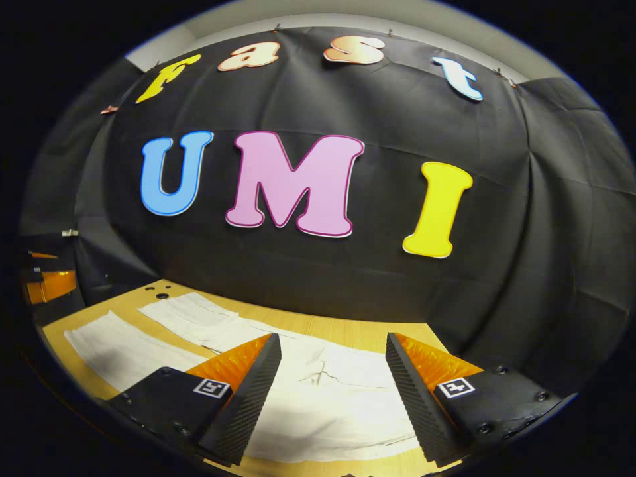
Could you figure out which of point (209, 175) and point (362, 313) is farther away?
point (362, 313)
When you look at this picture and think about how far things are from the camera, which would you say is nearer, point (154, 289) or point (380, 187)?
point (380, 187)
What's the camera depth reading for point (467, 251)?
0.605 metres
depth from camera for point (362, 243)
0.612 metres
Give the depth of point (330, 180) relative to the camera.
0.555 metres
